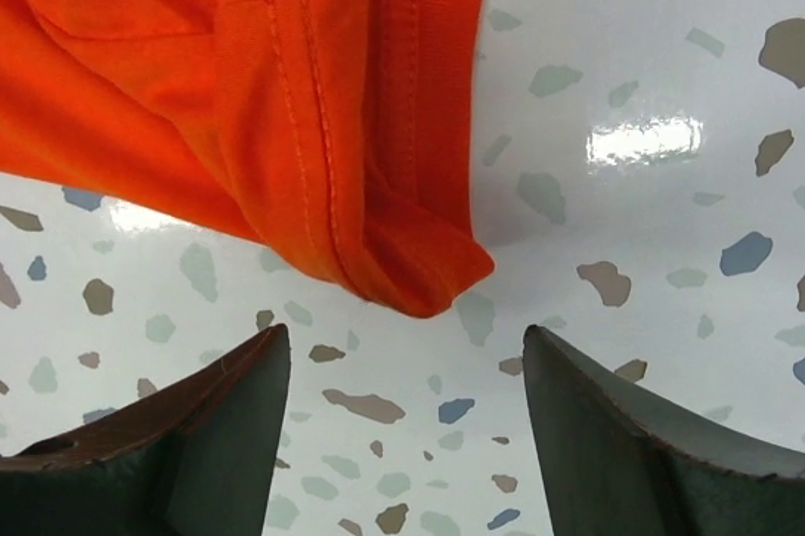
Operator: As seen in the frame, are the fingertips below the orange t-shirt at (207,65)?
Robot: Yes.
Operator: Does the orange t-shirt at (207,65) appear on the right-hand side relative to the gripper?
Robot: No.
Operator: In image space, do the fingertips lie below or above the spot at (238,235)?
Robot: In the image, the fingertips are below the spot at (238,235).
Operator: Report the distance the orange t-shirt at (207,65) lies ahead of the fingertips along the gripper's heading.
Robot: That'd be 5.2 centimeters.
